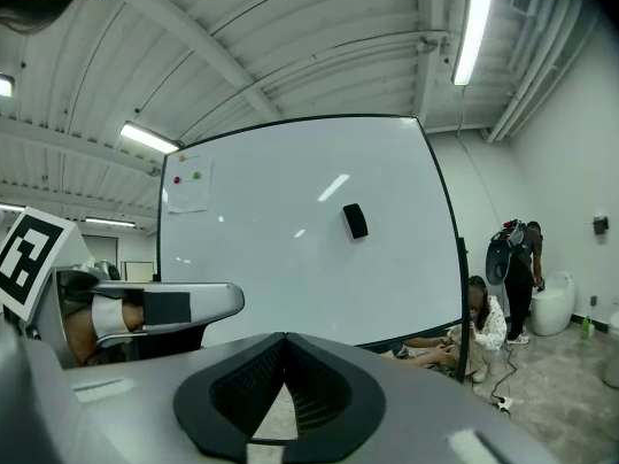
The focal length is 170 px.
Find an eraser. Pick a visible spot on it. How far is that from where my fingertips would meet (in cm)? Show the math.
Where the fingertips would meet: at (279, 336), depth ~ 10.7 cm
Eraser: at (356, 222), depth ~ 48.9 cm
Forward = object depth - fingertip depth = 48.9 - 10.7 = 38.2 cm
Right of the fingertips ~ 20.3 cm
Down from the fingertips ~ -15.1 cm
Total distance = sqrt(forward**2 + right**2 + down**2) = sqrt(38.2**2 + 20.3**2 + (-15.1)**2) = 45.8 cm
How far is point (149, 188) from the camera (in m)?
2.558
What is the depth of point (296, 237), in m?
0.520
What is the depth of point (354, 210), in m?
0.491
